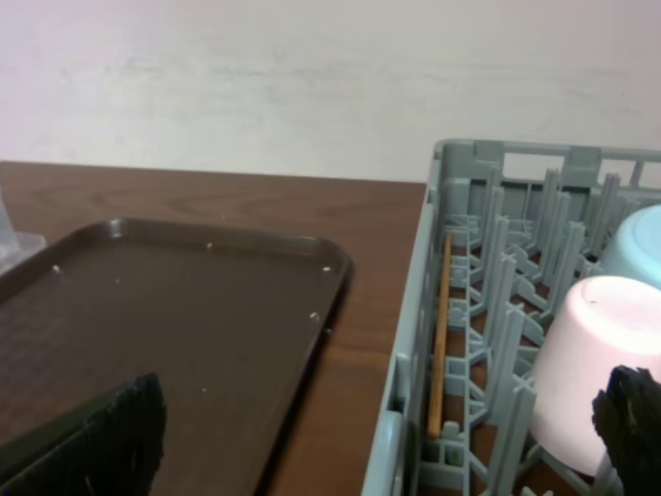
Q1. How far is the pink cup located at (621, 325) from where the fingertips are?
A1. 158 millimeters

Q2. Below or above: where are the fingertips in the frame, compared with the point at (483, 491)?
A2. above

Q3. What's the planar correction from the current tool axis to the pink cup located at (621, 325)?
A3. right: 113 millimeters; down: 47 millimeters

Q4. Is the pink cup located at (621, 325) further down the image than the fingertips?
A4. no

